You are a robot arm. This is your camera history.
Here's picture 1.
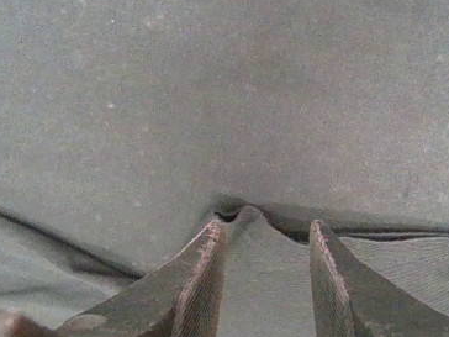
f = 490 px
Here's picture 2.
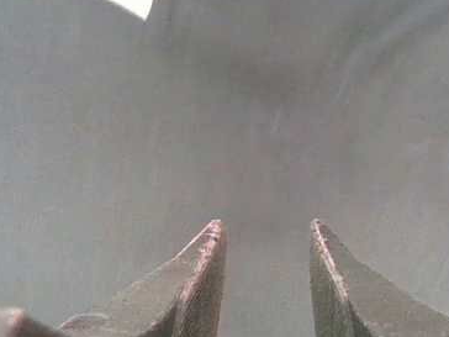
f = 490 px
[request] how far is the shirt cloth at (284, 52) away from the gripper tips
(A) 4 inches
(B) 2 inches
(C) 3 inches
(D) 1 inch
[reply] (A) 4 inches
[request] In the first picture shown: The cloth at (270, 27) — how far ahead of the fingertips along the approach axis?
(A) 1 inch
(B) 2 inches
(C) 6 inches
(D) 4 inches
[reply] (D) 4 inches
